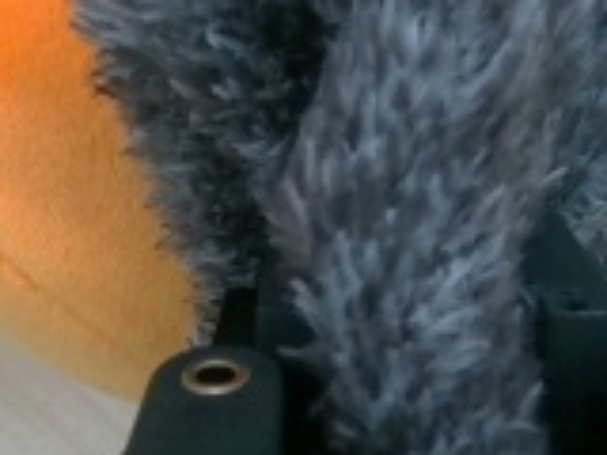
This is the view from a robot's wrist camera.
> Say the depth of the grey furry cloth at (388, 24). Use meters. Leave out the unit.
0.071
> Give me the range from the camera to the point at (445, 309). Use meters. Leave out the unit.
0.071
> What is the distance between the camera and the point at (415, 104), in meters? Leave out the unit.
0.071
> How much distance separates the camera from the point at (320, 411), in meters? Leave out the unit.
0.074
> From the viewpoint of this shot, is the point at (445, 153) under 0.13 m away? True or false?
true
